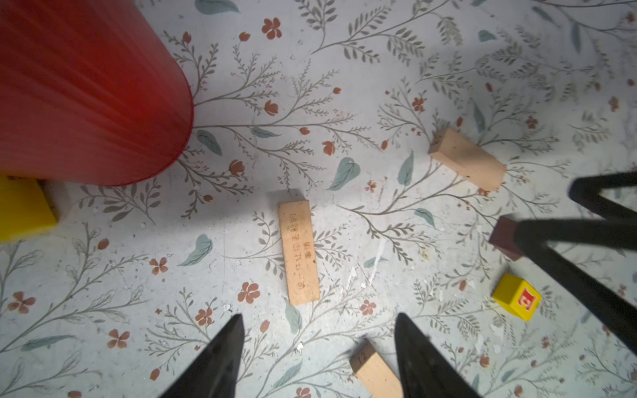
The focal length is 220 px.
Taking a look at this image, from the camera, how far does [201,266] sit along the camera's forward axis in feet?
0.57

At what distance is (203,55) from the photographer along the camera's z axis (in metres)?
0.17

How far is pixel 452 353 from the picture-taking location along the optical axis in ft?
0.73

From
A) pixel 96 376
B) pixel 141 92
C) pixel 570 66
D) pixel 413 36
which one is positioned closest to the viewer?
pixel 141 92

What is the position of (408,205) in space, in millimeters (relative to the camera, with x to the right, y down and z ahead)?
(85, 6, 211)

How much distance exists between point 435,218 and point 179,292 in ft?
0.75

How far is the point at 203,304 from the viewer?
174 mm

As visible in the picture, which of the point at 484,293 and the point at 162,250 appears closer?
the point at 162,250

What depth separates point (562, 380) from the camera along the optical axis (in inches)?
9.98

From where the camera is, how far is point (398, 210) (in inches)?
8.22

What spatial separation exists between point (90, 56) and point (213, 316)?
0.16 metres

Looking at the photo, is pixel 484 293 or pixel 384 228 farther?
pixel 484 293

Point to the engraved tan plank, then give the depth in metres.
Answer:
(299, 253), 0.175 metres

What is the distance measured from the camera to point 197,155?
172 mm

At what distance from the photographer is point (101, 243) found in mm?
159

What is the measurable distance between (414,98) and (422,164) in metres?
0.06

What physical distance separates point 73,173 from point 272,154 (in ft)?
0.37

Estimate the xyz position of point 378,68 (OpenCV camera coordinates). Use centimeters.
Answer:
(5.4, -11.1, 20.3)
